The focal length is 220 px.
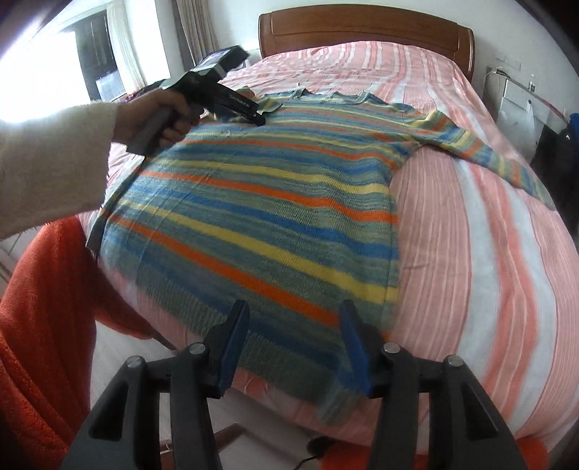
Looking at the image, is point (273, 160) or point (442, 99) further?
point (442, 99)

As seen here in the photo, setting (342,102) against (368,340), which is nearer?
(368,340)

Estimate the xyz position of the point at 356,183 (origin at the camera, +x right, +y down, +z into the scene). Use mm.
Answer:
(60, -61, 198)

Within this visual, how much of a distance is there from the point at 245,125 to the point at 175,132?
12.0 cm

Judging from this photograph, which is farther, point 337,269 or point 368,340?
point 337,269

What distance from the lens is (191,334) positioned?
14.9 cm

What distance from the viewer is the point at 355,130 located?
28.3 centimetres

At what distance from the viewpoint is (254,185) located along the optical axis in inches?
8.48

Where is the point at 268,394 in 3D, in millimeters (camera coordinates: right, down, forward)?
(-15, 94, 120)

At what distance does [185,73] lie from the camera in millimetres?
216

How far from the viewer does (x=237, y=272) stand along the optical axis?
0.157 meters

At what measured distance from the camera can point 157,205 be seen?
224 millimetres

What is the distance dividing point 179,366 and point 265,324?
7.6 centimetres

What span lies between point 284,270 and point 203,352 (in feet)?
0.293

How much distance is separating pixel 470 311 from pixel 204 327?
0.192 meters

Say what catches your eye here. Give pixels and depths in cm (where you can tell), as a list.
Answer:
- striped knit sweater (275, 203): 19.6 cm
- orange fleece (43, 325)
- wooden headboard (365, 29)

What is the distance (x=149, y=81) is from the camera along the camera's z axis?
1.683m

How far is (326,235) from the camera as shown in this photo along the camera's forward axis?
0.166 meters
